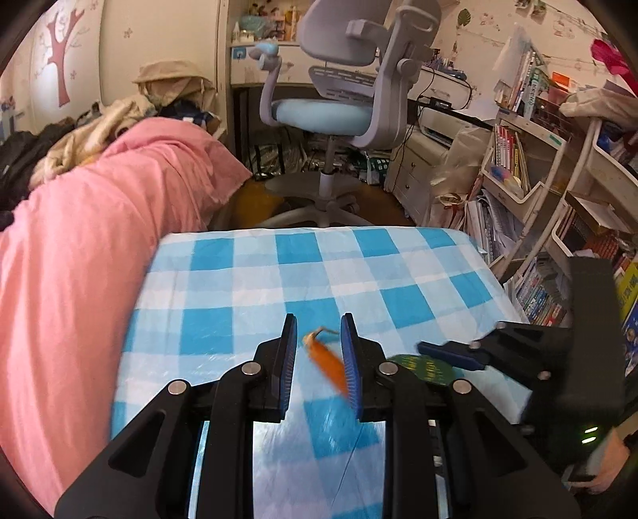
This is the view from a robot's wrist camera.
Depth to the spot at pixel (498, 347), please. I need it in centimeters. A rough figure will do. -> around 14 cm
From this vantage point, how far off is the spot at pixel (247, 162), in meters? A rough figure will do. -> around 1.29 m
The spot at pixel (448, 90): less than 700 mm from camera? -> nope
